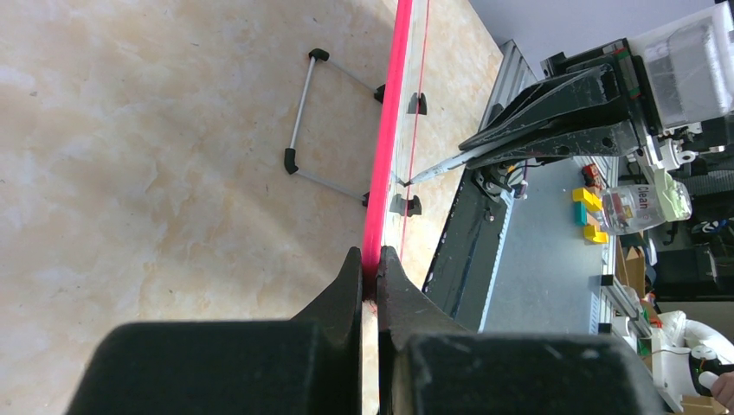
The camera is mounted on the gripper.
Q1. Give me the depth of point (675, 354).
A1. 882 mm

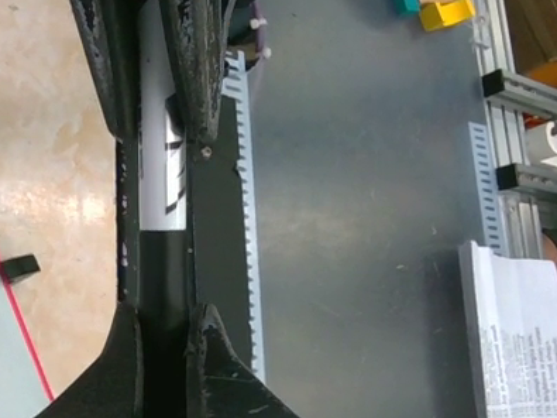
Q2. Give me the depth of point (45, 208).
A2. 422 mm

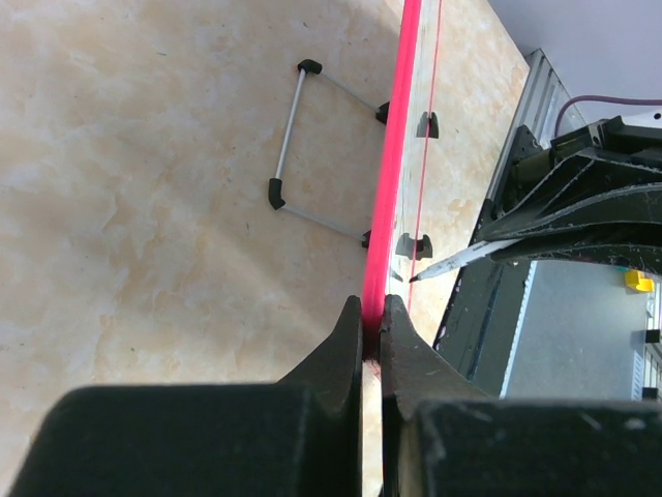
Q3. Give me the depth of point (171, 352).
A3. 313 mm

